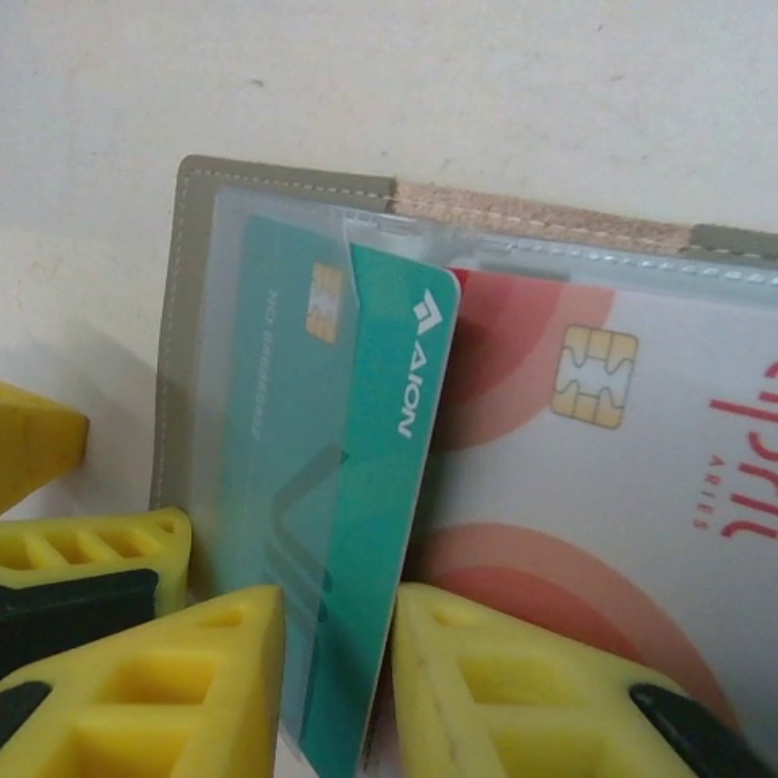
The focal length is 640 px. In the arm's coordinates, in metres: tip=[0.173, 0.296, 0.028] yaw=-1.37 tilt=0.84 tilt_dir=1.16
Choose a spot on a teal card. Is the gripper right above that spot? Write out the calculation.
Teal card: pixel (375, 470)
Spot straight below the gripper: (349, 612)
Gap right in the image ≈ 0.005 m
Gap up in the image ≈ 0.021 m
Image right, in the arm's axes = (cos(yaw), sin(yaw)) = (cos(-1.37), sin(-1.37)) = (0.199, -0.980)
Image up, in the arm's axes = (-sin(yaw), cos(yaw)) = (0.980, 0.199)
Move = gap right · image right + gap up · image up = 0.005 · (0.199, -0.980) + 0.021 · (0.980, 0.199) = (0.022, -0.001) m
Target = tip + move = (0.173, 0.296) + (0.022, -0.001) = (0.195, 0.295) m
Distance to move = √(0.022² + (-0.001)²) = 0.022 m
Lined up (within 0.02 m)? 0.022 ≥ 0.02, so no
